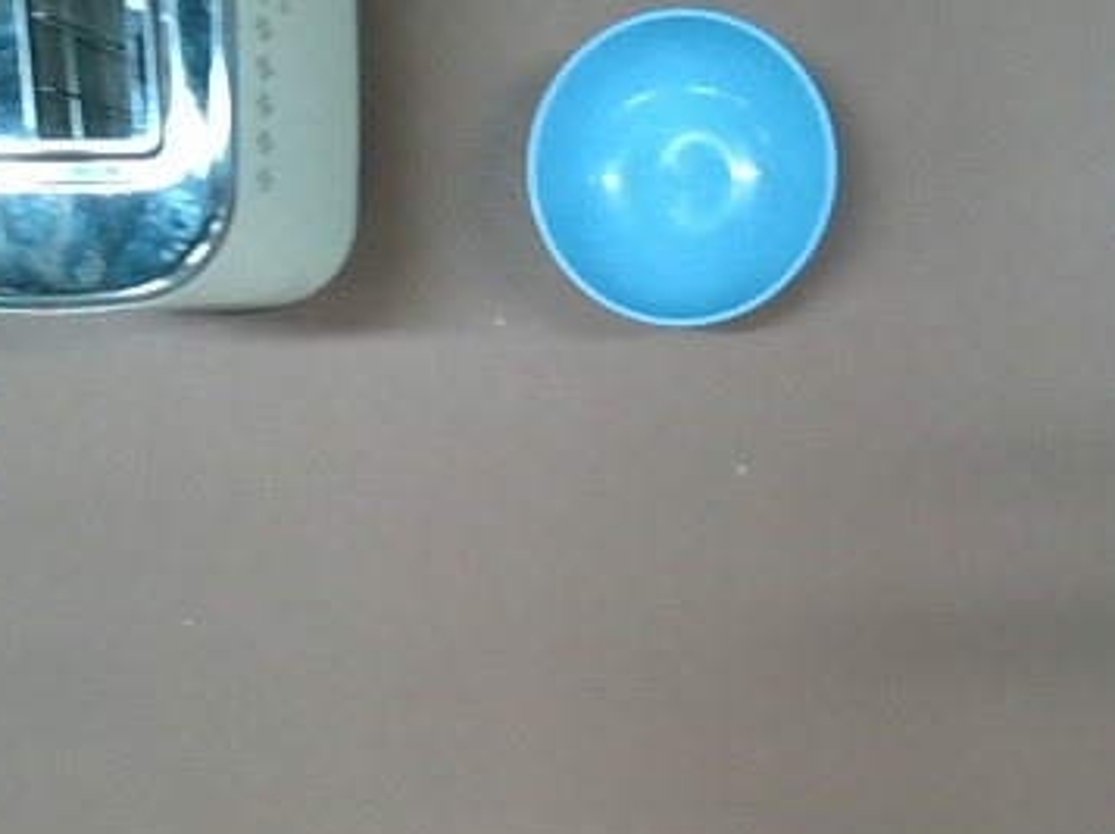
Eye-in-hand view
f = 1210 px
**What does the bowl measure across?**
0.14 m

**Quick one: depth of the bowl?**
0.57 m

